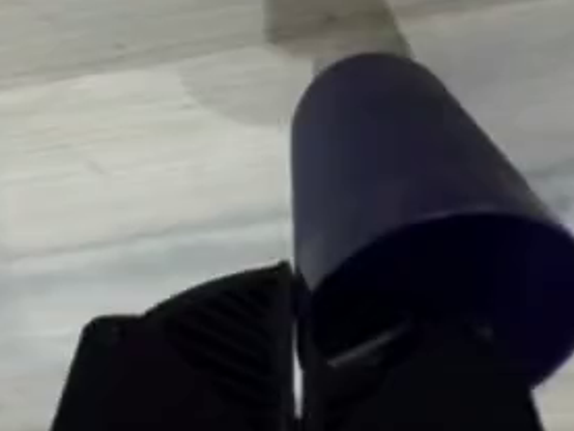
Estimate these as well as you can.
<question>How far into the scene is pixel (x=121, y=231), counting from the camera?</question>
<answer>Approximately 34.4 cm.</answer>
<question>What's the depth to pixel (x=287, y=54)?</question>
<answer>Approximately 28.1 cm.</answer>
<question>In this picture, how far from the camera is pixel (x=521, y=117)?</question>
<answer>Approximately 30.0 cm.</answer>
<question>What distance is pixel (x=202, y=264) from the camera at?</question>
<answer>Approximately 35.8 cm.</answer>
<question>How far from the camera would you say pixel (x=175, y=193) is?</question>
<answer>Approximately 32.8 cm.</answer>
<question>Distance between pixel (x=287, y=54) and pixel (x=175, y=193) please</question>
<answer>Approximately 8.4 cm.</answer>
